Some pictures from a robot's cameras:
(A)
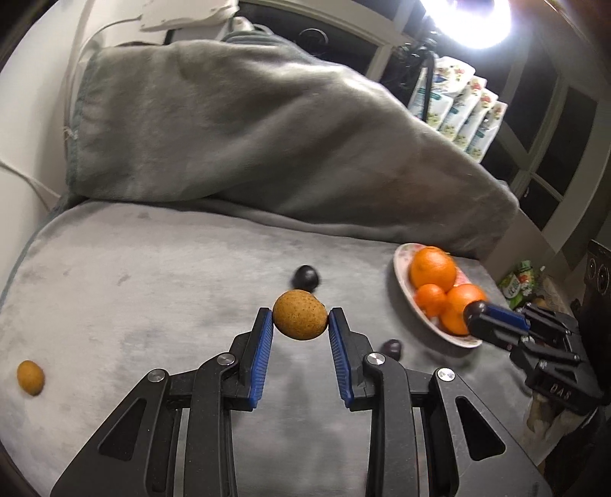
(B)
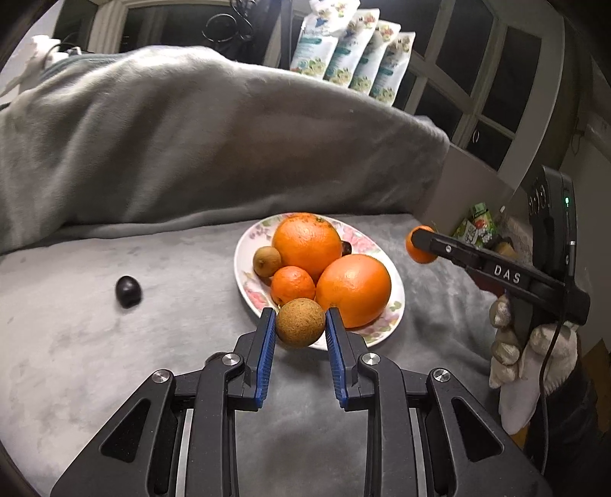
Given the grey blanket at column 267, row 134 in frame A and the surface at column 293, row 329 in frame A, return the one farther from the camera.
the grey blanket at column 267, row 134 in frame A

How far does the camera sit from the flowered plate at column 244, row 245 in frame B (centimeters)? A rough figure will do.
23 cm

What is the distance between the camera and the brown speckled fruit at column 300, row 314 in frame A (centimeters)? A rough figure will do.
11 cm

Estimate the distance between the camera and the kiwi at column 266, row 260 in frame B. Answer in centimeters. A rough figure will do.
21 cm

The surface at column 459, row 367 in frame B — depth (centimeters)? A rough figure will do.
20 cm

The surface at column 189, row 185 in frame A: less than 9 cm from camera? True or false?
false

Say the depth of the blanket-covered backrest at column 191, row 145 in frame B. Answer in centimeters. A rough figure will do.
21 cm

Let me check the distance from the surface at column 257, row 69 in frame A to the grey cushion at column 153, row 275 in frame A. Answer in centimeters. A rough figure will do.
22 cm

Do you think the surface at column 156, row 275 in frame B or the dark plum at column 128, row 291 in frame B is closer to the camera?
the dark plum at column 128, row 291 in frame B

